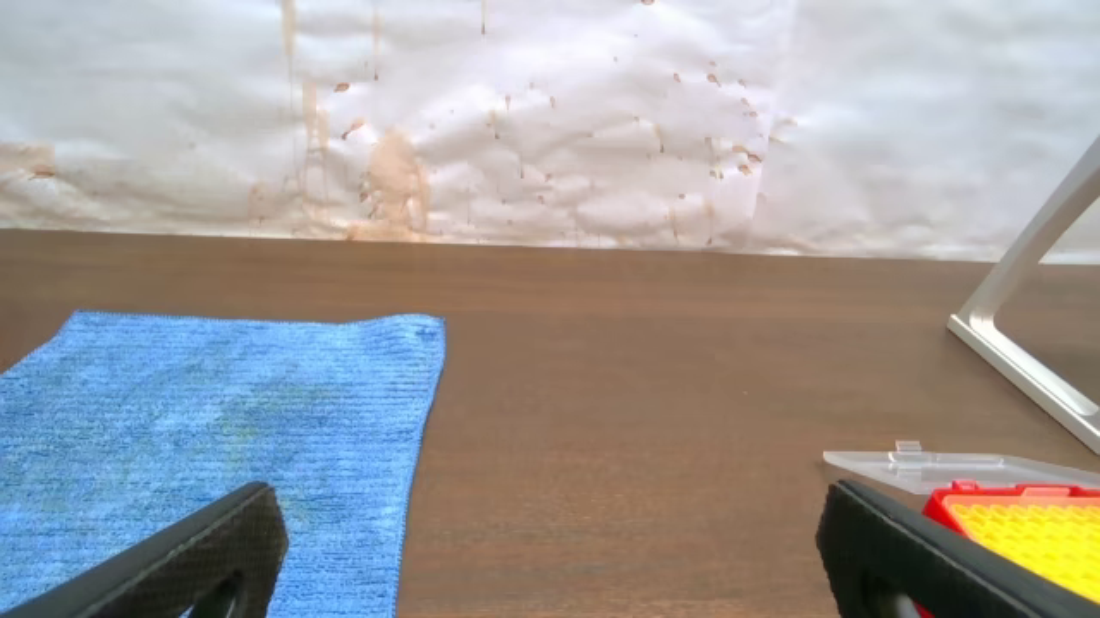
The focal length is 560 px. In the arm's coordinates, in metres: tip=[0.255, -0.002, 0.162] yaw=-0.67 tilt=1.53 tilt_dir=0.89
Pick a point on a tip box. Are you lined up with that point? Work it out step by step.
Tip box: at (1023, 514)
Where the gripper would land if lowered vertically: below the picture
Error right in the picture ≈ 0.220 m
Error up in the picture ≈ 0.120 m
Picture right, in the arm's axes = (cos(yaw), sin(yaw)) = (cos(-0.67), sin(-0.67)) = (0.784, -0.621)
Picture up, in the arm's axes = (-sin(yaw), cos(yaw)) = (0.621, 0.784)
Move = error right × picture right + error up × picture up = 0.220 × (0.784, -0.621) + 0.120 × (0.621, 0.784) = (0.247, -0.043) m
Target = tip + move = (0.255, -0.002) + (0.247, -0.043) = (0.502, -0.045) m
Distance to move = √(0.247² + (-0.043)²) = 0.251 m
Lined up (within 0.02 m)? 0.251 ≥ 0.02, so no
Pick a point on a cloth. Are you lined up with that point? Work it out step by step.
Cloth: at (189, 428)
Where the gripper would land if lowered vertically: below the picture
Error right in the picture ≈ -0.216 m
Error up in the picture ≈ 0.184 m
Picture right, in the arm's axes = (cos(yaw), sin(yaw)) = (cos(-0.67), sin(-0.67)) = (0.784, -0.621)
Picture up, in the arm's axes = (-sin(yaw), cos(yaw)) = (0.621, 0.784)
Move = error right × picture right + error up × picture up = -0.216 × (0.784, -0.621) + 0.184 × (0.621, 0.784) = (-0.055, 0.278) m
Target = tip + move = (0.255, -0.002) + (-0.055, 0.278) = (0.200, 0.276) m
Distance to move = √((-0.055)² + 0.278²) = 0.283 m
Lined up (within 0.02 m)? 0.283 ≥ 0.02, so no
